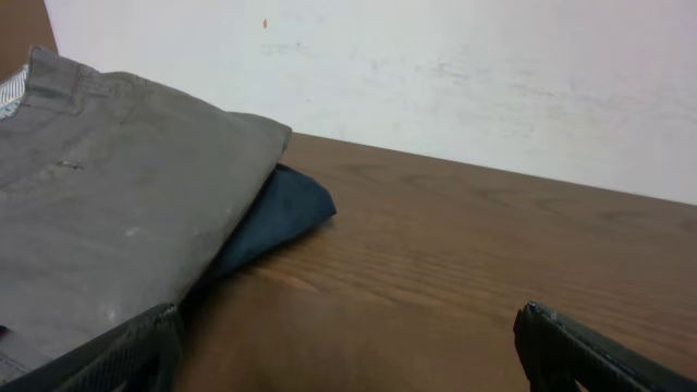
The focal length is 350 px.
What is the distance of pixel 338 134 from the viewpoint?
1.986ft

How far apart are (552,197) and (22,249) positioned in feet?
1.997

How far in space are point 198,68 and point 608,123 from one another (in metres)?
0.668

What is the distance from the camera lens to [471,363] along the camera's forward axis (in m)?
0.278

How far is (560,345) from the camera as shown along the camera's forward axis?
3.04 inches

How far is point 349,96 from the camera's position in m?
0.573

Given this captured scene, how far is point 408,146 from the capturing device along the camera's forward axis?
60.8cm

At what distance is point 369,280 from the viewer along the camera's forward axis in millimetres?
338

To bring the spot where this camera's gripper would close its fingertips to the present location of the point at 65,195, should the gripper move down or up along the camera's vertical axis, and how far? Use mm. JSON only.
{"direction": "up", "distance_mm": 34}

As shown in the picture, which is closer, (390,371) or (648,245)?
(390,371)

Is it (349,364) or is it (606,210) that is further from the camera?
(606,210)

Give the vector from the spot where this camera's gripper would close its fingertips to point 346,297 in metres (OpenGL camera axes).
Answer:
(-0.003, -0.056, -0.220)

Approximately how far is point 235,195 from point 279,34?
36.6 cm

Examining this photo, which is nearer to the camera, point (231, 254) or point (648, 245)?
point (231, 254)

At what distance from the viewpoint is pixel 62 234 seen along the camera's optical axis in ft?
0.613

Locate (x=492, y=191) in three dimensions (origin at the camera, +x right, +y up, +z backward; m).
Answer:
(0.215, 0.008, -0.536)

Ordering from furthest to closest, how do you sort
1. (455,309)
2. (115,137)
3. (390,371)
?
(455,309) → (390,371) → (115,137)

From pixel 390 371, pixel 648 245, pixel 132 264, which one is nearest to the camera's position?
pixel 132 264

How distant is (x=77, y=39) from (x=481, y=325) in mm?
715

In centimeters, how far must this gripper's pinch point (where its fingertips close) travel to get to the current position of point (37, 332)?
15.1

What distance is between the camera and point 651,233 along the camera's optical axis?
50.1cm

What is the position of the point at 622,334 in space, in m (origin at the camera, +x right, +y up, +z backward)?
(0.254, -0.130, -0.328)

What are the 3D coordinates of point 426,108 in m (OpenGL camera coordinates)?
(0.122, 0.143, -0.574)

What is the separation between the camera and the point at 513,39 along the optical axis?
51.5cm

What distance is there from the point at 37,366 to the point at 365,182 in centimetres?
39.0

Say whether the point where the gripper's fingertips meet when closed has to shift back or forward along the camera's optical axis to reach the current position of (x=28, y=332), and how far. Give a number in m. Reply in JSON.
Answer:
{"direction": "forward", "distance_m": 0.058}

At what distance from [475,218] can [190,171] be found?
0.350 m
